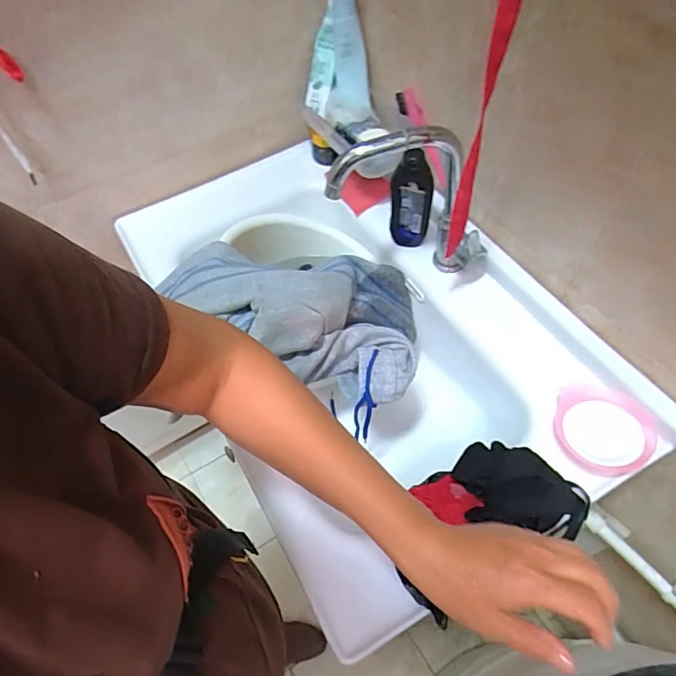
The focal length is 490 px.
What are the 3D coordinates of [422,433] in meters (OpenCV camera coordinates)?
(0.133, 0.154, 0.763)

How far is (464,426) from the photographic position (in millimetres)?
727

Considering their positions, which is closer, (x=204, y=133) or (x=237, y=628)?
(x=237, y=628)

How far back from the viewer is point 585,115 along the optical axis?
0.585 metres

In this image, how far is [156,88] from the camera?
79.4 cm

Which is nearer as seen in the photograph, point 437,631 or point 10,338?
point 10,338

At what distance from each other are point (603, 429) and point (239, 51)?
77.9 centimetres

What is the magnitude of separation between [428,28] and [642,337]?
477 mm

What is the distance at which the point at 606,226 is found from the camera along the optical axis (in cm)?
59.2

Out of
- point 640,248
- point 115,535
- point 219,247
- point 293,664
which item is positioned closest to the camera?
point 115,535

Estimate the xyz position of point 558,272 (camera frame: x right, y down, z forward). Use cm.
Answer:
(30.2, -8.6, 68.6)

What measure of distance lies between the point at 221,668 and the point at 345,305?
1.527 feet

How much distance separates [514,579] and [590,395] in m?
0.383

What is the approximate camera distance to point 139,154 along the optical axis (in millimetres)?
830

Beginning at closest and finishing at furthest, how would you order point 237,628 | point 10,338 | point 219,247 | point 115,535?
point 10,338 → point 115,535 → point 237,628 → point 219,247

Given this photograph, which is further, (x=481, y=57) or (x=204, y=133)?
(x=204, y=133)

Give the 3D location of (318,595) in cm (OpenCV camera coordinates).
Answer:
(-2.3, 29.3, 52.4)

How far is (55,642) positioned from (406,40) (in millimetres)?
835

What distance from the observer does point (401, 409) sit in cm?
82.1

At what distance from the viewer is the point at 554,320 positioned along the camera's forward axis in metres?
0.711

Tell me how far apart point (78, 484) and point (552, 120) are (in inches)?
25.05

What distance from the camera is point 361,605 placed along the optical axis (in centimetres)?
51.4

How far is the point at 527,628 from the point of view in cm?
31.5
